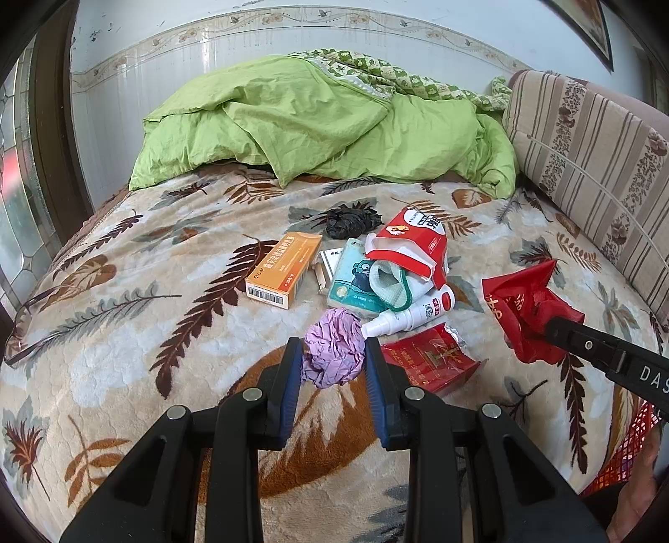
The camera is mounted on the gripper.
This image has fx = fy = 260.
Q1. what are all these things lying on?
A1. a bed with a leaf-patterned cover

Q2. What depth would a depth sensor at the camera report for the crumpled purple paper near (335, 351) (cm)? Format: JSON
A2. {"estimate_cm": 11.4}

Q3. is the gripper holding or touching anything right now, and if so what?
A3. yes, it has a crumpled piece of purple paper between its jaws.

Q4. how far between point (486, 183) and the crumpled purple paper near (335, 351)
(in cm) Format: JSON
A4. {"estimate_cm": 68.3}

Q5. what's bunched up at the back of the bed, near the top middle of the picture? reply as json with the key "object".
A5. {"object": "green blanket"}

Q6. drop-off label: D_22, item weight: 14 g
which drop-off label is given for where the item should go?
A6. the drop-off label given is D_22.

